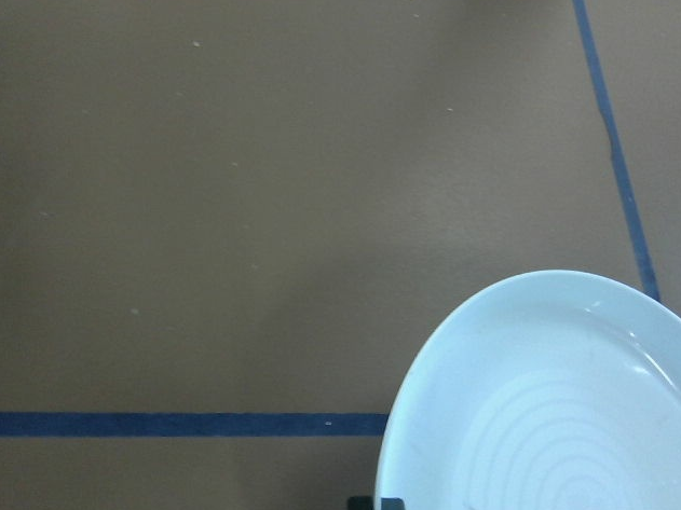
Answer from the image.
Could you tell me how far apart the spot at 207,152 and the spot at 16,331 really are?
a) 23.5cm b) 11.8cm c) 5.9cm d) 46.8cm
b) 11.8cm
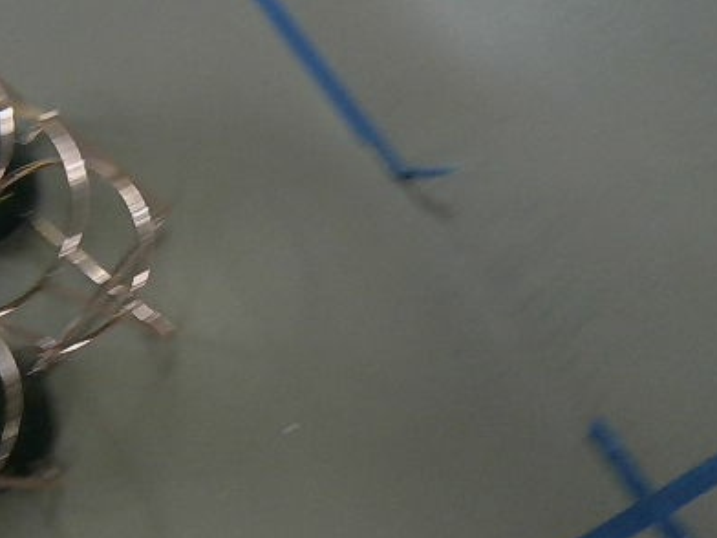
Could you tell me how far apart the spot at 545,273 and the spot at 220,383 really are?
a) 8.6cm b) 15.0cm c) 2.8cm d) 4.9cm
b) 15.0cm
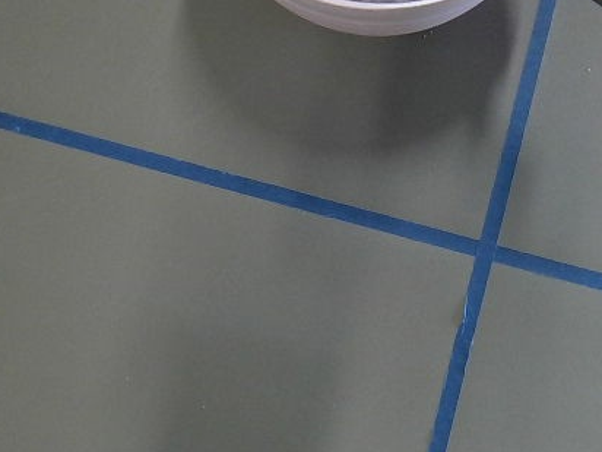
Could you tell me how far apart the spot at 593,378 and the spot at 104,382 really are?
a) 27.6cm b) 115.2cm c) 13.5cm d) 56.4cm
a) 27.6cm
